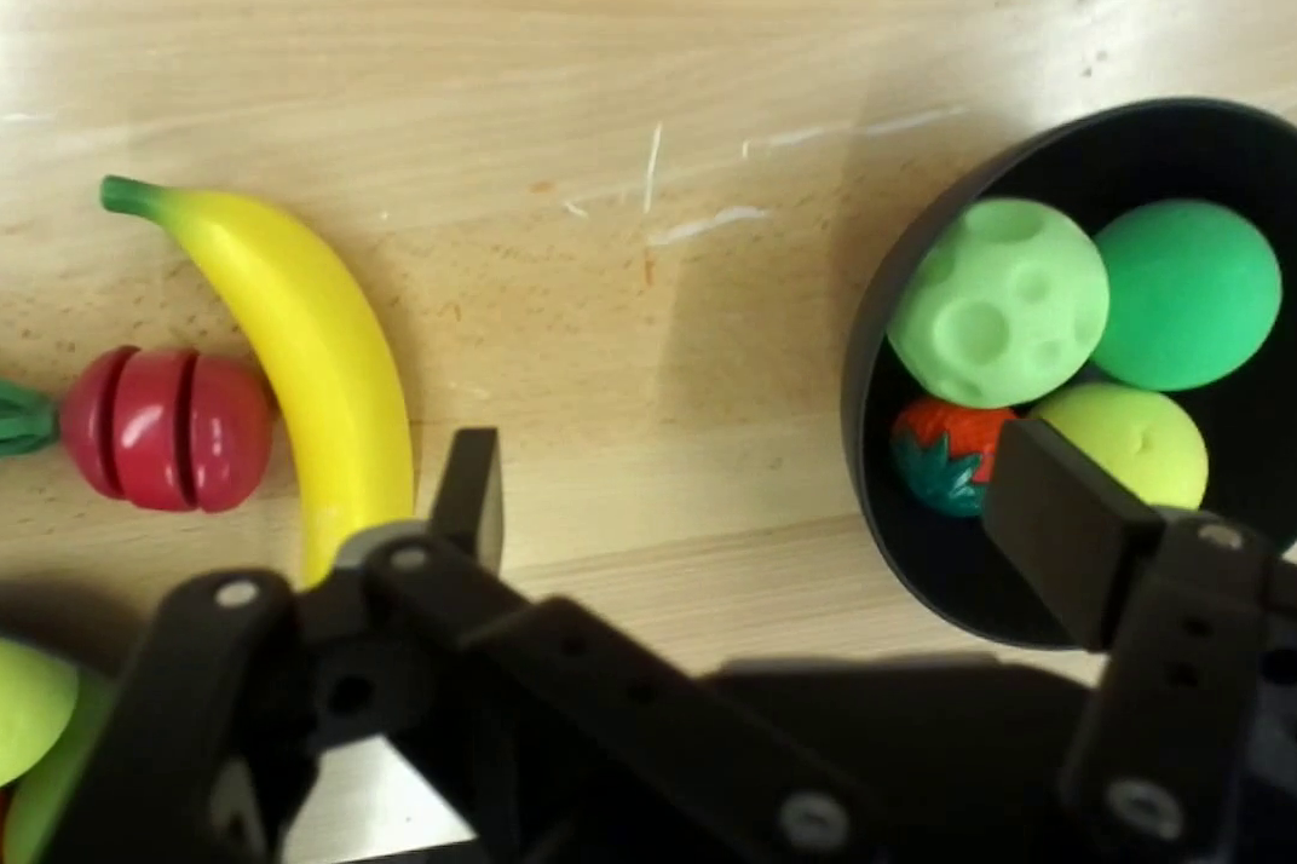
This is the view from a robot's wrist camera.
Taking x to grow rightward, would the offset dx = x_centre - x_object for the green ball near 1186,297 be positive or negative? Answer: negative
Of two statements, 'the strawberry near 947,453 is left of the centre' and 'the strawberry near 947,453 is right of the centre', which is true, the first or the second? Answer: the second
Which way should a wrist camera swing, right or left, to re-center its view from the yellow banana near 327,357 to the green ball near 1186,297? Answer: right
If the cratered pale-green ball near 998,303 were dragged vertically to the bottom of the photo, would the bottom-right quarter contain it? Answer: yes
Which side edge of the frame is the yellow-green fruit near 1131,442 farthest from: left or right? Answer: left
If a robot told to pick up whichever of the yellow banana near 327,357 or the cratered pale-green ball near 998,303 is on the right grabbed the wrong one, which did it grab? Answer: the yellow banana
